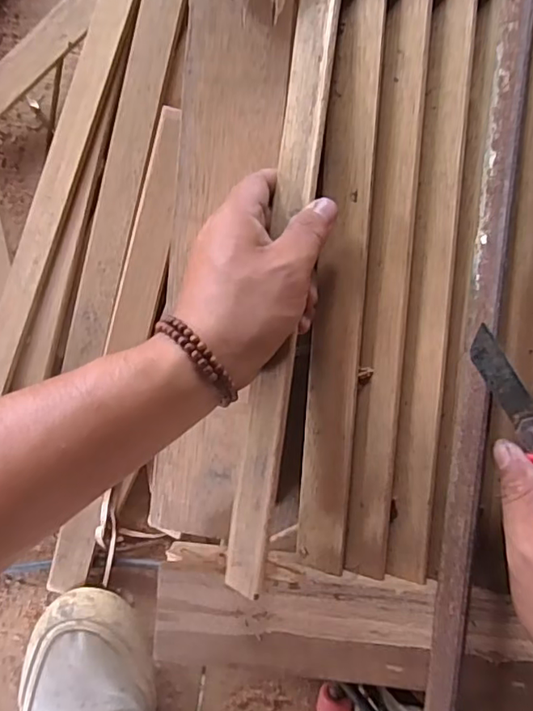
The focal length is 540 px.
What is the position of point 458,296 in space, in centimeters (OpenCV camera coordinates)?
(11.5, -3.5, 32.1)

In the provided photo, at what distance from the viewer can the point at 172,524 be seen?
1.276 feet

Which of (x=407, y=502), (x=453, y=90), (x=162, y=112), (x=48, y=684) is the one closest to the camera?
(x=453, y=90)

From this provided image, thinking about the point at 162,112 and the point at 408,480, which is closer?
the point at 408,480

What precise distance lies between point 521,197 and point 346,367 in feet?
0.468

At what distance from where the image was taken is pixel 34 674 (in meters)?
0.445

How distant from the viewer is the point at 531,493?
278 millimetres

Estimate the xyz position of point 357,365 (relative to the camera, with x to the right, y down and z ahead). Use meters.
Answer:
(0.055, 0.006, 0.330)

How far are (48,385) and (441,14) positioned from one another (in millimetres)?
300

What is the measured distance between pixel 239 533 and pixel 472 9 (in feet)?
1.089

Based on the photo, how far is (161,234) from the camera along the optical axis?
399mm

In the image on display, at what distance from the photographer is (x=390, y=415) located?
0.330 meters

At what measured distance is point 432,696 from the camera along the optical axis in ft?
1.076

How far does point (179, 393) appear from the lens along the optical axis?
0.263 metres

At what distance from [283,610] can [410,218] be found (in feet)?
0.814

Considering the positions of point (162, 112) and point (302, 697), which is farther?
point (302, 697)

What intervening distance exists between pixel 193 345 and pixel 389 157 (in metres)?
0.168

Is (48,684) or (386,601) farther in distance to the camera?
(48,684)

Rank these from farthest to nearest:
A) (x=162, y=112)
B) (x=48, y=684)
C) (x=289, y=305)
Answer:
(x=48, y=684) → (x=162, y=112) → (x=289, y=305)

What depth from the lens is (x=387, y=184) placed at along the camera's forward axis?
32.1cm

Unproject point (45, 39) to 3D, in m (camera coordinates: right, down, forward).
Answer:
(-0.170, -0.243, 0.404)

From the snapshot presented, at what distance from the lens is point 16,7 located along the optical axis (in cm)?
43.1

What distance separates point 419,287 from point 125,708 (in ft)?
1.279
